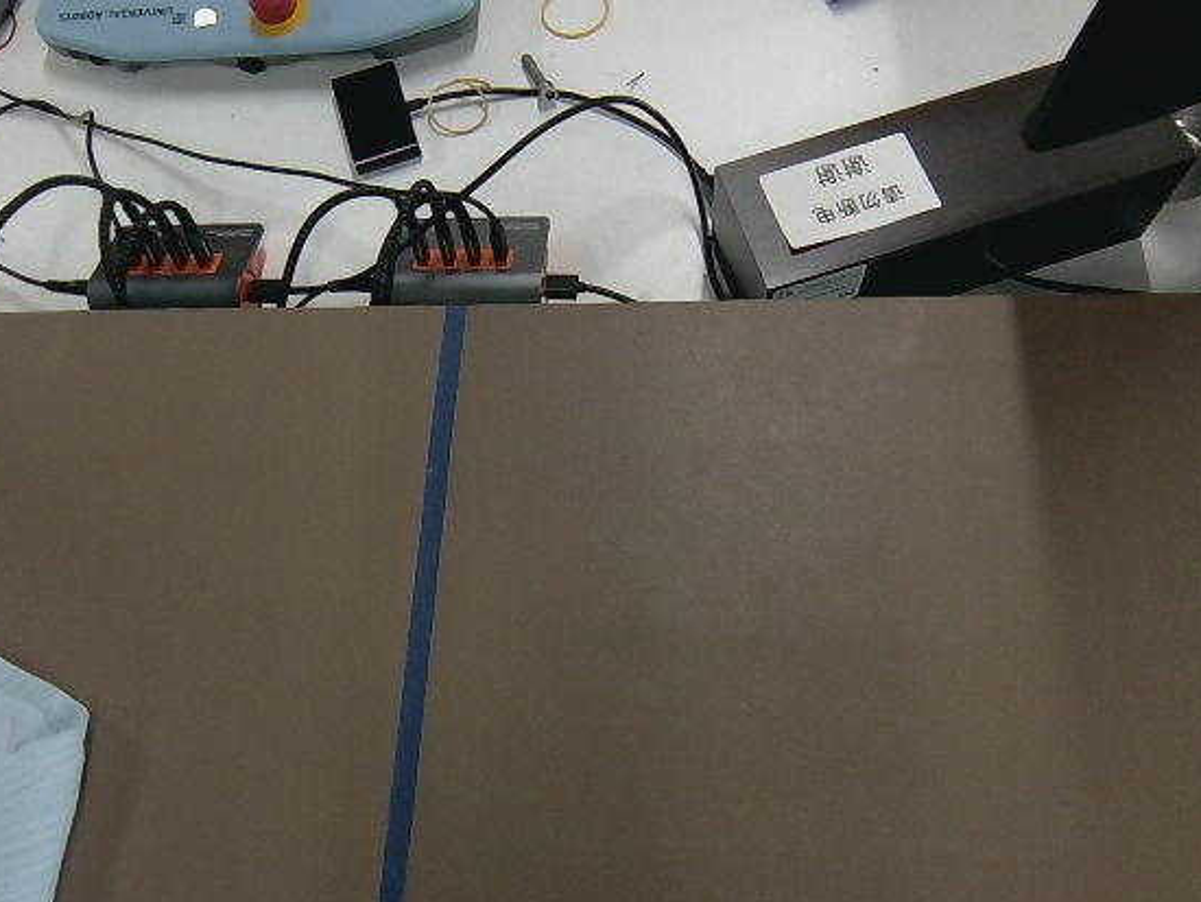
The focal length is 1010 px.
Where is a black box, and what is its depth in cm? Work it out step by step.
Pixel: (892, 195)
Edge pixels: (723, 263), (1175, 127)
Apparent size = sqrt((1175 - 723)**2 + (263 - 127)**2) = 472 px
Physical size ~ 23.4 cm
Depth = focal length * physical size / apparent size = 1010 * 23.4 / 472 = 50.1 cm
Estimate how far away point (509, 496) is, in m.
0.44
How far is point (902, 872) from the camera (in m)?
0.38
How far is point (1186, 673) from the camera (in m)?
0.39
